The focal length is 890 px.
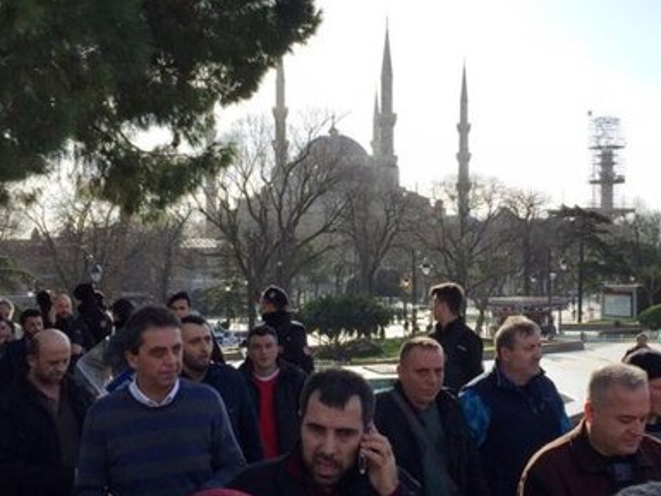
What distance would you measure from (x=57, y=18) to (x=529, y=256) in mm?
47439

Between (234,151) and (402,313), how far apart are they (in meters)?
37.4

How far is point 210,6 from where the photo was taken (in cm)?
1056

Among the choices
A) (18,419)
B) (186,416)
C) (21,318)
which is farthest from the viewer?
(21,318)

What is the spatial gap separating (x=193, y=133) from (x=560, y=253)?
47229 mm

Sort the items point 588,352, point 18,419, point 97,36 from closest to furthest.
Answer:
point 18,419
point 97,36
point 588,352

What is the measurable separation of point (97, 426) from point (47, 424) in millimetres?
1142

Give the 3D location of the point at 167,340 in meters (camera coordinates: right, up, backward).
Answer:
(-0.72, -0.41, -4.02)

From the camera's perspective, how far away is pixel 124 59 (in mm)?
8046

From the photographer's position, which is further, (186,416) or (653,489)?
(186,416)

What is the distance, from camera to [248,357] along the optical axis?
252 inches

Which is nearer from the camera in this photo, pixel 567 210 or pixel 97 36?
pixel 97 36

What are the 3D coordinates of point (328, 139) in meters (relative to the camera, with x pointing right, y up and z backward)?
(-0.04, 4.92, -41.11)

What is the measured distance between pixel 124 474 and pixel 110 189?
730cm

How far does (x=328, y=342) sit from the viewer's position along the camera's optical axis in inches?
1239

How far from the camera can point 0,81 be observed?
7.35 m

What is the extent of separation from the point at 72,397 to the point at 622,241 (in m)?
55.1

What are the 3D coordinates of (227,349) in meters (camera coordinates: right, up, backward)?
(-4.15, -4.14, -36.57)

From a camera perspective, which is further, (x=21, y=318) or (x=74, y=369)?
(x=21, y=318)

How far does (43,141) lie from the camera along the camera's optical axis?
7609mm

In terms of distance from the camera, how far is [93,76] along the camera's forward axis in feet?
25.9

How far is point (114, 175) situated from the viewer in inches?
420

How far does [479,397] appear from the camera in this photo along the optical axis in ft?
16.6
